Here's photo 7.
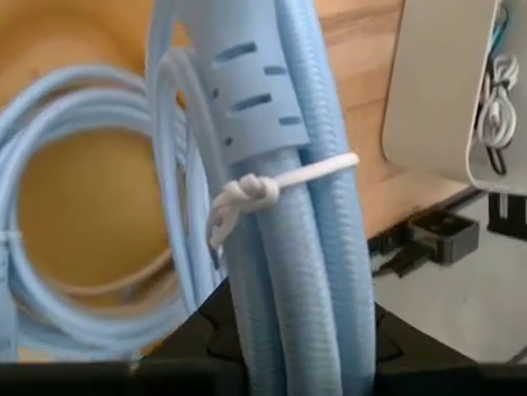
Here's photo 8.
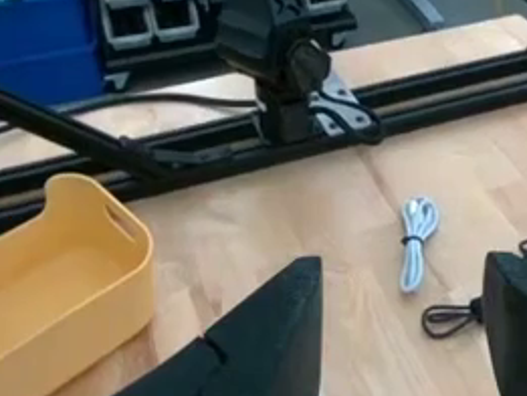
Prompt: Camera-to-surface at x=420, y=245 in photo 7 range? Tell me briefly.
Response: 360 mm.

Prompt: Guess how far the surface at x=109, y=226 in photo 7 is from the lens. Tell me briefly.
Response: Maybe 239 mm.

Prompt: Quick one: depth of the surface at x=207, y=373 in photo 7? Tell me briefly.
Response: Close to 35 mm.

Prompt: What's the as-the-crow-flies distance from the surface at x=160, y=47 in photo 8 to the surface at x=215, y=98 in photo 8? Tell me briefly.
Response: Best guess: 1575 mm.

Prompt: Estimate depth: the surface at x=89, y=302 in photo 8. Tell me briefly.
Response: About 462 mm from the camera.

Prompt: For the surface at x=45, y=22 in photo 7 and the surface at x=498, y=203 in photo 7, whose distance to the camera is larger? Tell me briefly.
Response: The surface at x=498, y=203 in photo 7, I'd say.

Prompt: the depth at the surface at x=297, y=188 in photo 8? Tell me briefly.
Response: Looks like 643 mm.

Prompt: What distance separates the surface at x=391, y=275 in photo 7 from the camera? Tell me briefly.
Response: I'd estimate 351 mm.

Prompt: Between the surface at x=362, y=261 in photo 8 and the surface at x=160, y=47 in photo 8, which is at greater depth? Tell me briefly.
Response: the surface at x=160, y=47 in photo 8

